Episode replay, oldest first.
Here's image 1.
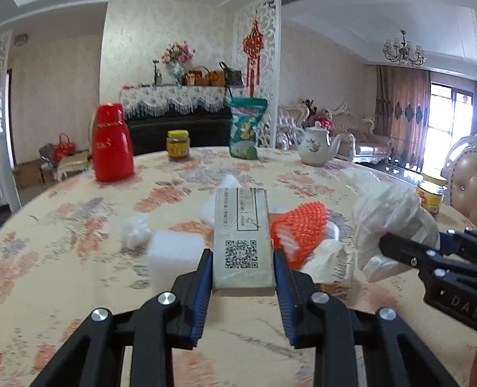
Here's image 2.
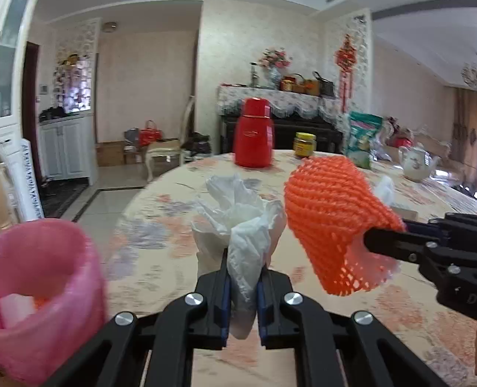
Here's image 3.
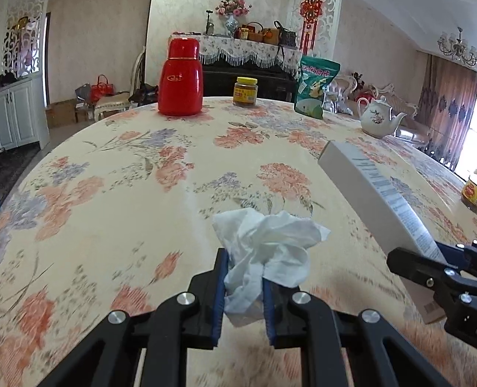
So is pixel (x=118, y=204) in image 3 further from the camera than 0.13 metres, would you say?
Yes.

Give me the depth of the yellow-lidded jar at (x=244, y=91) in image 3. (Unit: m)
Maybe 0.77 metres.

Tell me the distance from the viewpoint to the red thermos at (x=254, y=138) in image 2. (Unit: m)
Looks like 0.73 metres.

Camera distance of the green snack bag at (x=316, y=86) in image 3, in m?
Estimated at 0.75 metres.

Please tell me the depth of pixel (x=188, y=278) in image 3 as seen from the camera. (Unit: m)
0.19 metres.

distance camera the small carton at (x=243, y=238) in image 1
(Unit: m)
About 0.12 metres.

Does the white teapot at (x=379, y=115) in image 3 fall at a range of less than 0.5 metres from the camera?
No.

